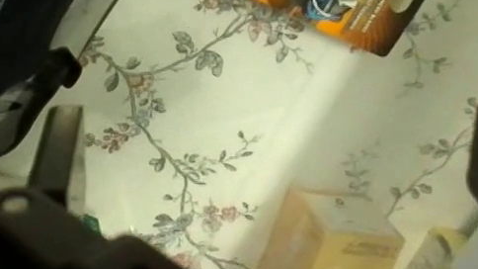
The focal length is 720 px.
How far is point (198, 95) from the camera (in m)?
0.37
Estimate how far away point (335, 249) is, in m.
0.37
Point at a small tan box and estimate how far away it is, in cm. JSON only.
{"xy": [333, 249], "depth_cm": 36.6}
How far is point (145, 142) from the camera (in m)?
0.37
